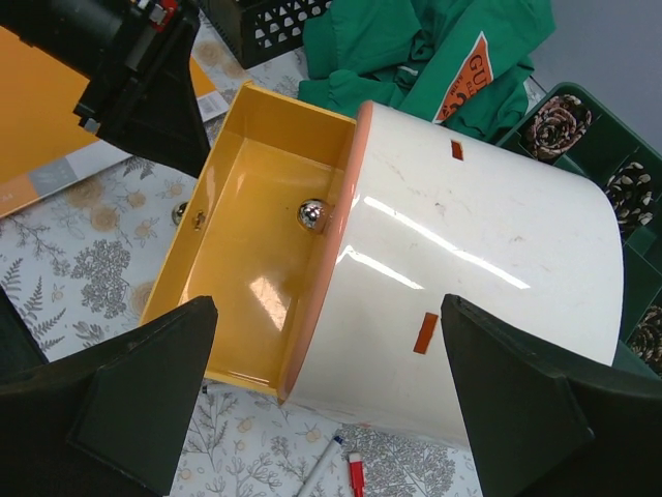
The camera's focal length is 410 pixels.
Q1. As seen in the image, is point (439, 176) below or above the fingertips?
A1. above

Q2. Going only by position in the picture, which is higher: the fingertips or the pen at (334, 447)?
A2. the fingertips

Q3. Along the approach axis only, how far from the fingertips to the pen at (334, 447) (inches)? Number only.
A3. 1.2

